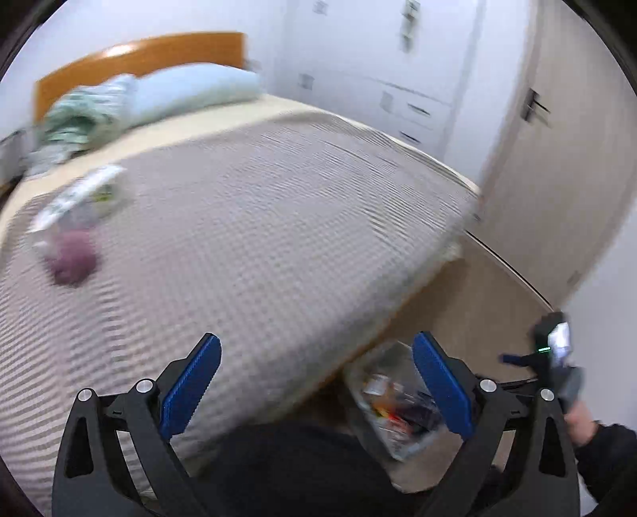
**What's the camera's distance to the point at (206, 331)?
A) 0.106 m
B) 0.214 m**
B

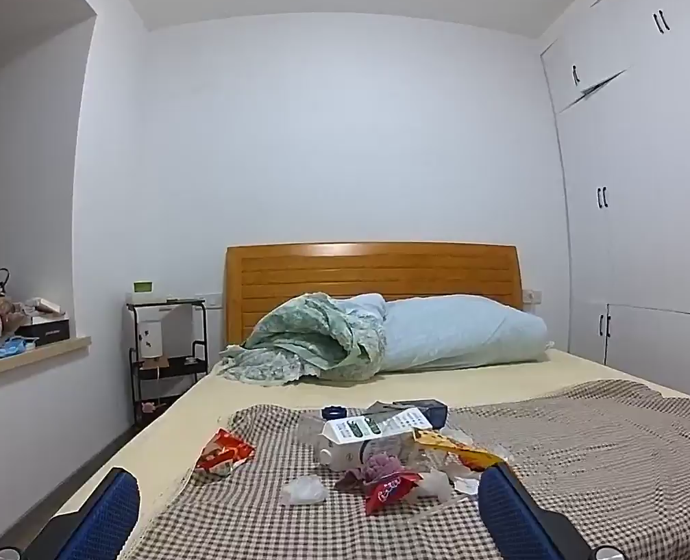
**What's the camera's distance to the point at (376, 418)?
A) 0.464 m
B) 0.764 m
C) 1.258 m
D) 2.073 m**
B

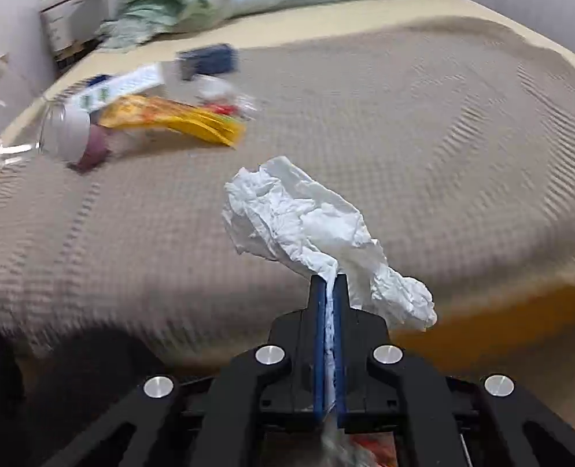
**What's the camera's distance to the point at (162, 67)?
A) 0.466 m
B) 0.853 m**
B

